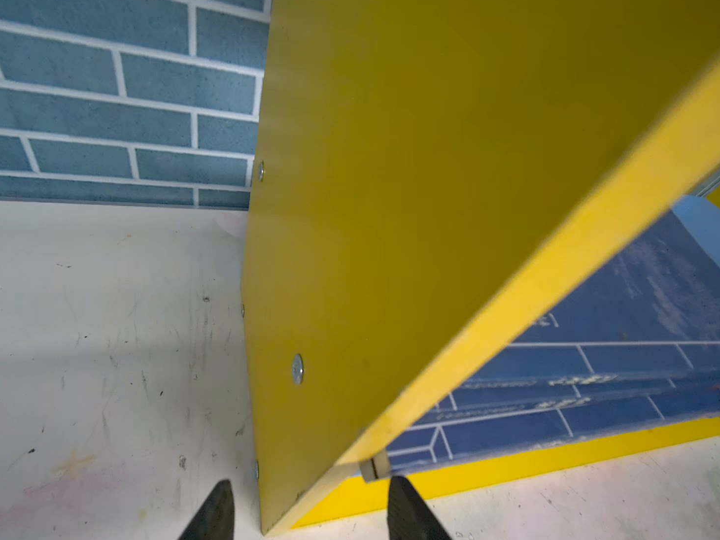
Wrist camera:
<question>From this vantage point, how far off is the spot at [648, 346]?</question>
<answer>Depth: 13.3 centimeters.</answer>
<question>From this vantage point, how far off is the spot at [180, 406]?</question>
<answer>Depth: 22.2 centimeters.</answer>
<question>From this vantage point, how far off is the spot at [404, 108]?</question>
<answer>Depth: 6.4 centimeters.</answer>
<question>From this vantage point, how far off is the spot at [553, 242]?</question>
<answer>Depth: 4.0 centimeters.</answer>
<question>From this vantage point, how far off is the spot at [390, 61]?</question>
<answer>Depth: 6.9 centimeters.</answer>
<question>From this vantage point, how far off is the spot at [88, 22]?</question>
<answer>Depth: 25.0 centimeters.</answer>
